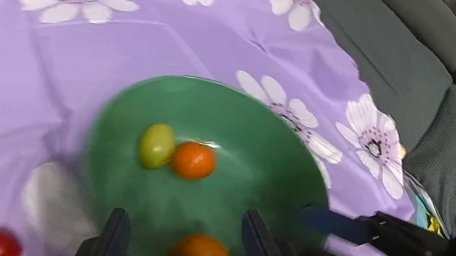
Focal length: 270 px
[INFO] the small yellow-green fruit width estimate: 3.7 cm.
[INFO] range to the small yellow-green fruit: 25.5 cm.
[INFO] far object the round green plastic bowl vs the small red tomato: The round green plastic bowl.
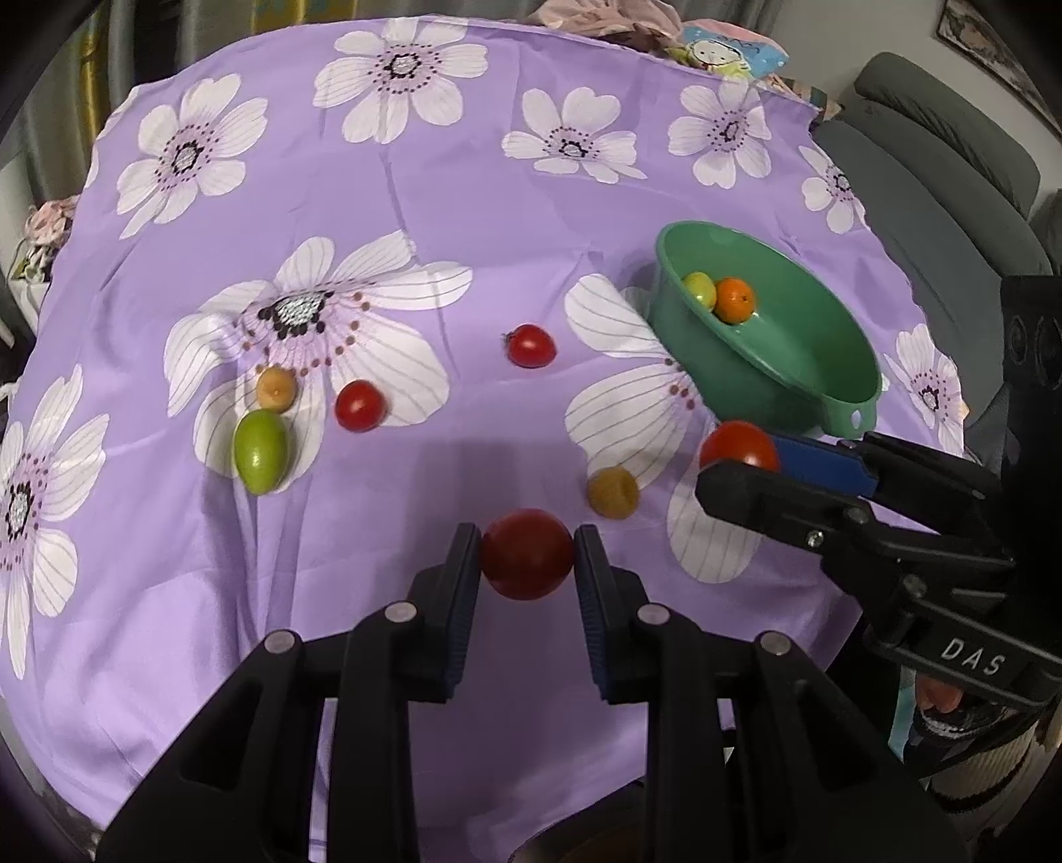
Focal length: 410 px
[INFO] the yellowish fruit seen at (x=612, y=492) width estimate: 2.8 cm.
[INFO] range to the green bowl: 25.3 cm.
[INFO] far object the purple flowered tablecloth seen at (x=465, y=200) vs the yellowish fruit seen at (x=612, y=492): The purple flowered tablecloth.
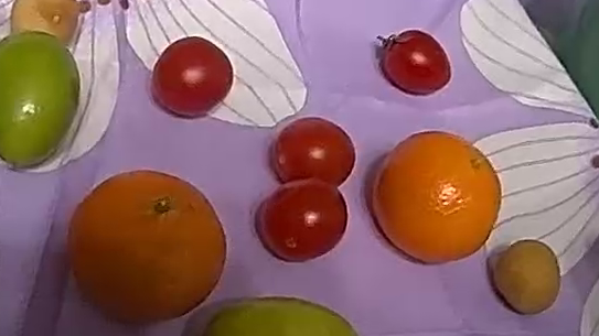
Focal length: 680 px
[INFO] the dark orange seen at (x=146, y=246) width estimate: 4.2 cm.
[INFO] range to the dark orange seen at (x=146, y=246): 17.2 cm.
